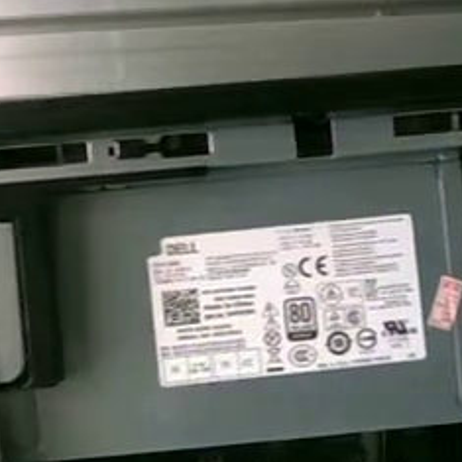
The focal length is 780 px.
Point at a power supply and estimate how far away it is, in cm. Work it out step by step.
Position in the image: (248, 325)
Edges: (202, 172), (228, 442)
Apparent span = √((228 - 202)² + (442 - 172)²) = 271 px
Actual span ≈ 7.8 cm
Depth = focal length · actual span / apparent span = 780 · 7.8 / 271 = 22.5 cm
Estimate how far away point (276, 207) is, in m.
0.23
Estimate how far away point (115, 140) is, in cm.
21.5
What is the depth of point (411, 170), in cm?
22.7
